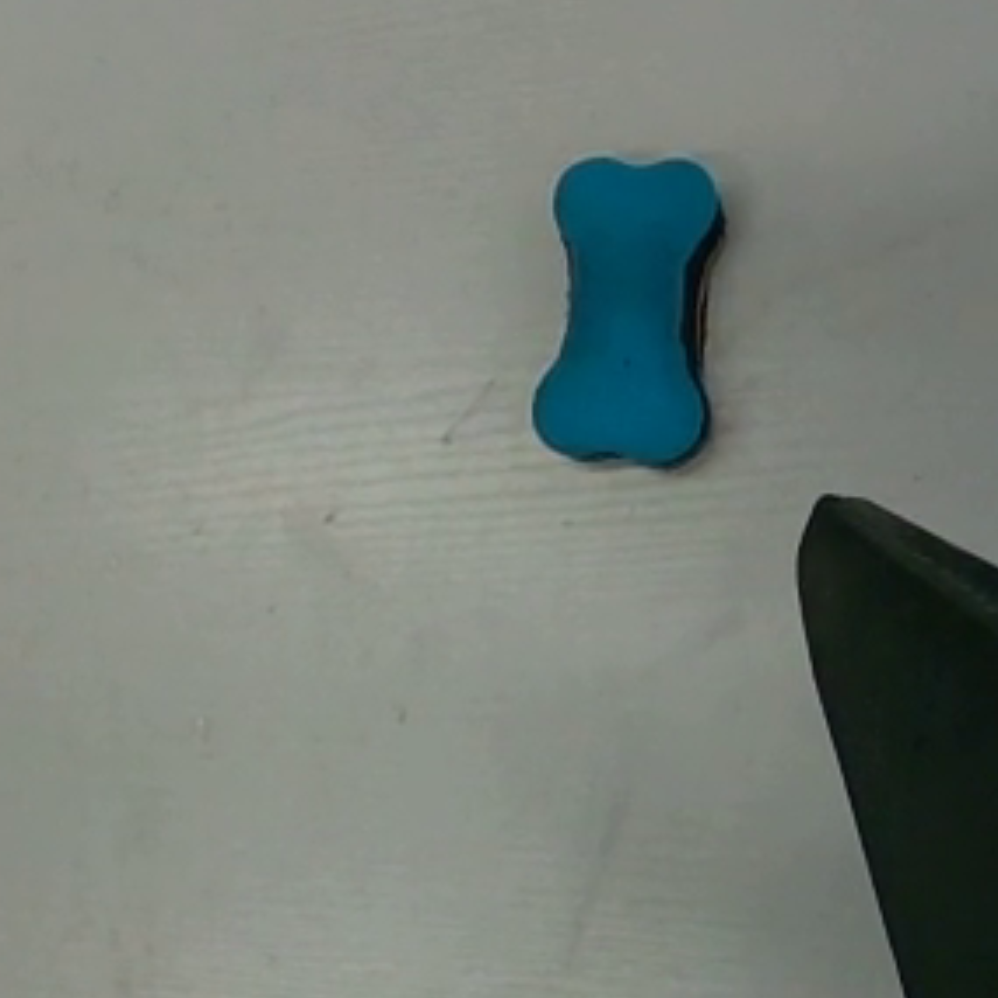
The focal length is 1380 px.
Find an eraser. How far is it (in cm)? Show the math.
Position in the image: (628, 309)
Edge pixels: (618, 461), (640, 161)
Apparent size = √((640 − 618)² + (461 − 161)²) = 301 px
Real size ≈ 7.0 cm
Distance = focal length × real size / apparent size = 1380 × 7.0 / 301 = 32.1 cm
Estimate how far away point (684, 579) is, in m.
0.321
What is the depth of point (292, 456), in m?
0.355
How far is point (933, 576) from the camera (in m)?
0.112
